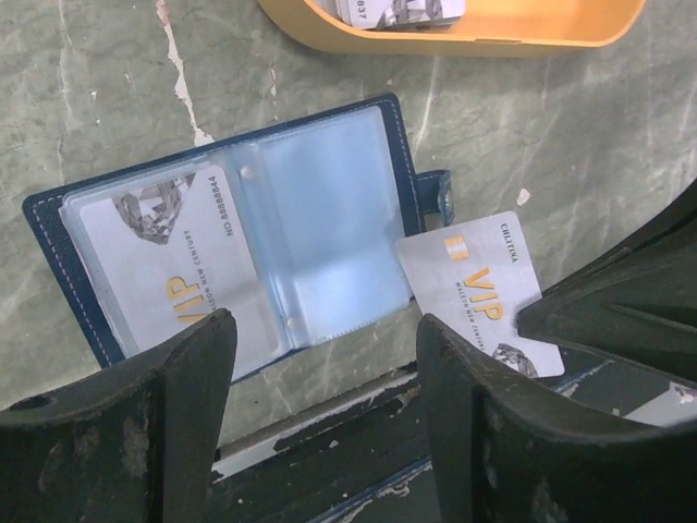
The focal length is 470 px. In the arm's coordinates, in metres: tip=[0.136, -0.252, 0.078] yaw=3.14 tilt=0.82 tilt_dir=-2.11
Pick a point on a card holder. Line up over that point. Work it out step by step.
Card holder: pixel (330, 193)
Where the gripper would land: (261, 278)
Gap right in the picture ≈ 0.031 m
Gap up in the picture ≈ 0.036 m
Picture right, in the arm's axes = (cos(yaw), sin(yaw)) = (cos(3.14), sin(3.14)) = (-1.000, 0.002)
Picture up, in the arm's axes = (-sin(yaw), cos(yaw)) = (-0.002, -1.000)
Move = gap right · picture right + gap up · picture up = 0.031 · (-1.000, 0.002) + 0.036 · (-0.002, -1.000) = (-0.031, -0.036) m
New position = tip + move = (0.136, -0.252) + (-0.031, -0.036) = (0.105, -0.288) m
Distance to move = √((-0.031)² + (-0.036)²) = 0.048 m
Lined up already (within 0.02 m)? 0.048 ≥ 0.02, so no
